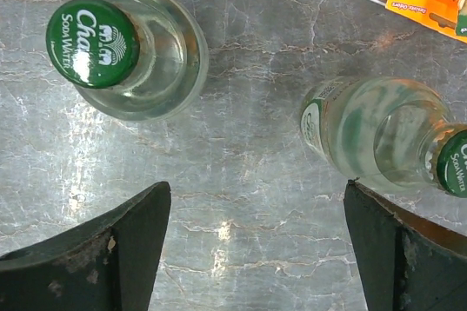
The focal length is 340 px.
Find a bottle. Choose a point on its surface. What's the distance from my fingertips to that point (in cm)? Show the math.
Where the fingertips would meet: at (255, 190), depth ≈ 14.9 cm
Bottle: at (128, 44), depth ≈ 10.2 cm
Forward = object depth - fingertip depth = 10.2 - 14.9 = -4.7 cm
Right of the fingertips ≈ -3.8 cm
Down from the fingertips ≈ -5.0 cm
Straight-line distance = √(forward² + right² + down²) = √((-4.7)² + (-3.8)² + (-5.0)²) = 7.8 cm
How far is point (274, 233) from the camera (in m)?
0.304
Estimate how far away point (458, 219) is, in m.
0.326
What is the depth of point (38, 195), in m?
0.271
